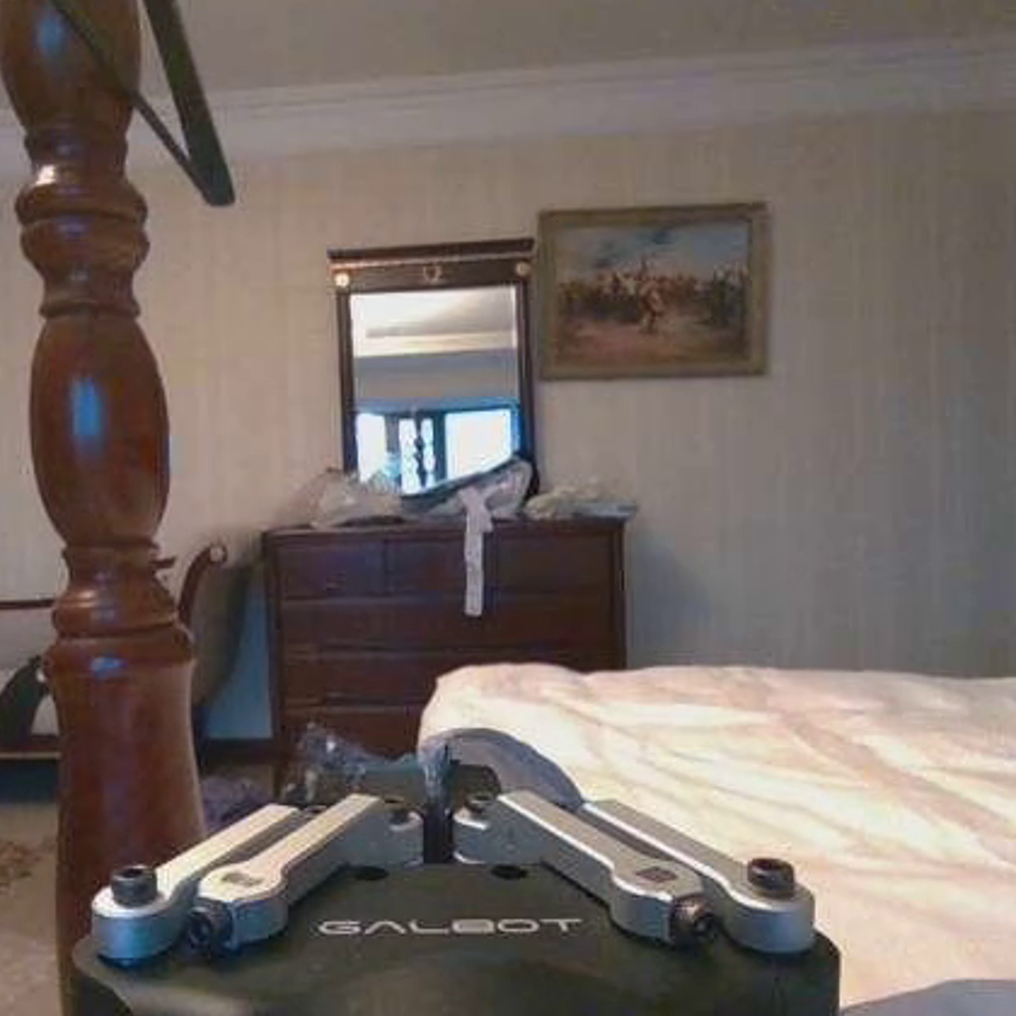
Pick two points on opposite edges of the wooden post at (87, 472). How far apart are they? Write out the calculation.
Physical span ≈ 7.6 cm
Edges: (37, 476), (168, 467)
Span in the image = √((168 − 37)² + (476 − 467)²) = 131 px
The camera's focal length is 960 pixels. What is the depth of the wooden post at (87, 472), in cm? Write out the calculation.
Depth = focal length × physical span ÷ span in the image = 960 × 7.6 ÷ 131 = 55.7 cm
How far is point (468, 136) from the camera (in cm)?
350.6
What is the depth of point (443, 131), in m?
3.512
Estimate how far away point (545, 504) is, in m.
3.142
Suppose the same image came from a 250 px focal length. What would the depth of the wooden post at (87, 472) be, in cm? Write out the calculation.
Depth = focal length × physical span ÷ span in the image = 250 × 7.6 ÷ 131 = 14.5 cm
